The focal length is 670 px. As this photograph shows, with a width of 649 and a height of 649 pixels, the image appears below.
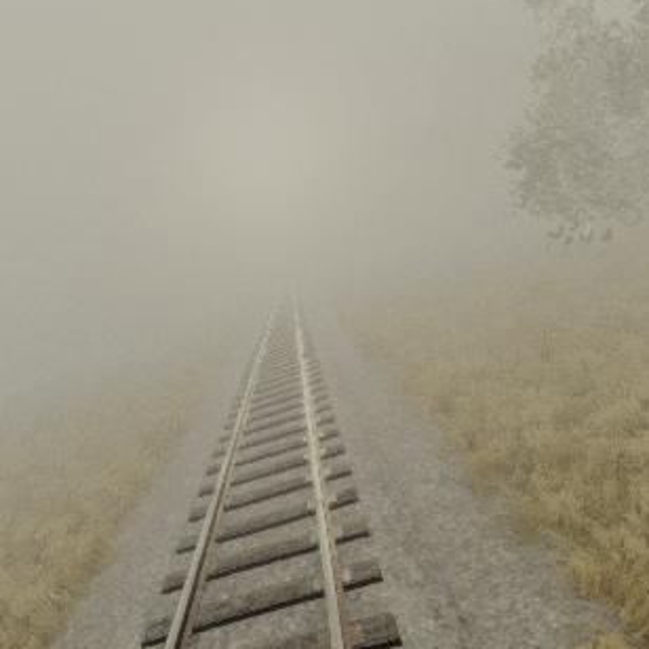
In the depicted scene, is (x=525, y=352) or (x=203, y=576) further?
(x=525, y=352)

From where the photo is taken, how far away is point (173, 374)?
30.6 meters

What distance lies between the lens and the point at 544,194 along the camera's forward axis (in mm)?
20322

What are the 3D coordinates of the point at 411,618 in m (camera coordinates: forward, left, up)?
(6.40, -0.66, -2.44)

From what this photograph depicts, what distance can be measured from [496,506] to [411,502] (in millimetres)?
1053

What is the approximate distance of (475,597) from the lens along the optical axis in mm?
6775

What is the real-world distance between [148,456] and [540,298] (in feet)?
41.5

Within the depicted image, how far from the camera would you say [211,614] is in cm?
726

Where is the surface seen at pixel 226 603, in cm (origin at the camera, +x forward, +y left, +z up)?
(740, 109, -283)

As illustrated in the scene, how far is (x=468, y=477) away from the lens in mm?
8995

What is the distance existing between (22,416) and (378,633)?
31.7m

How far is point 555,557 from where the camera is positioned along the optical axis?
732cm

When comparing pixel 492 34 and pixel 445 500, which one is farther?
pixel 492 34

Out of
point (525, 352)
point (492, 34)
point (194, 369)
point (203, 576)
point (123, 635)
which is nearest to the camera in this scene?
point (123, 635)

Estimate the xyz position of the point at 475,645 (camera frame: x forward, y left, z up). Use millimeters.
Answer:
(6070, -1101, -2470)

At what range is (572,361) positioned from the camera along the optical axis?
13.0m

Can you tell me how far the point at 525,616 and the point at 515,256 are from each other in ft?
99.5

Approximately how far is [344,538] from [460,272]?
92.5 ft

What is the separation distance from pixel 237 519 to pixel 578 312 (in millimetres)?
11004

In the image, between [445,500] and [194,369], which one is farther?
[194,369]

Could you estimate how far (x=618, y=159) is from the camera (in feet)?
71.5

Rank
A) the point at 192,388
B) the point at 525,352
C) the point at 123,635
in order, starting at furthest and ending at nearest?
the point at 192,388 > the point at 525,352 > the point at 123,635

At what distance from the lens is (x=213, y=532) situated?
940cm
